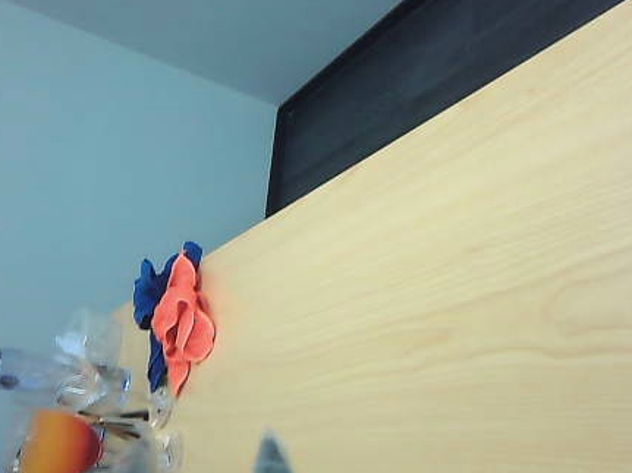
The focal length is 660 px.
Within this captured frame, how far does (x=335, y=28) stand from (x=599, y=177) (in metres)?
1.842

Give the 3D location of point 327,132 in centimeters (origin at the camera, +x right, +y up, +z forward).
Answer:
(4.1, 36.2, 230.3)

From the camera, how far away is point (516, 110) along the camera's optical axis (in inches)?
19.49

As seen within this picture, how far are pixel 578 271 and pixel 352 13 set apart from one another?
1.805 metres

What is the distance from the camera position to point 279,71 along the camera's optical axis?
236.6 cm

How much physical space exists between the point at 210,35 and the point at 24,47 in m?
0.587

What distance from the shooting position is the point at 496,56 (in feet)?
5.393

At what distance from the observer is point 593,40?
1.478ft

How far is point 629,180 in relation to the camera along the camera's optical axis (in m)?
0.401

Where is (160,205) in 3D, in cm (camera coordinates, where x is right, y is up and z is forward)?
(-50.9, 10.0, 215.2)

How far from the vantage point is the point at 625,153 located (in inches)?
16.07

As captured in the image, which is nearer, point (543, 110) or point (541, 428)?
point (541, 428)

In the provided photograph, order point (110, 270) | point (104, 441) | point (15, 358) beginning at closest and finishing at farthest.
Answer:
point (104, 441) < point (15, 358) < point (110, 270)

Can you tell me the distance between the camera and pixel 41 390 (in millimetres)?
998

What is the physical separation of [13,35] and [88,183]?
0.514m

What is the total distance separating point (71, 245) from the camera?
194.5 cm

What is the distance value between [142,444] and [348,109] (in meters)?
1.485

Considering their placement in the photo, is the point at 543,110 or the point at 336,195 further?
the point at 336,195

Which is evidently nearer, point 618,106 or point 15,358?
point 618,106

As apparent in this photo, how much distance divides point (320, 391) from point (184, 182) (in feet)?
5.565

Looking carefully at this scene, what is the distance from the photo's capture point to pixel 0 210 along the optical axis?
6.047 feet

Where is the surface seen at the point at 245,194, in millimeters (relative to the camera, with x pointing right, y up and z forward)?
(-252, 152, 2375)

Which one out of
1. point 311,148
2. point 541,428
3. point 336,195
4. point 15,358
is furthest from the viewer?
point 311,148
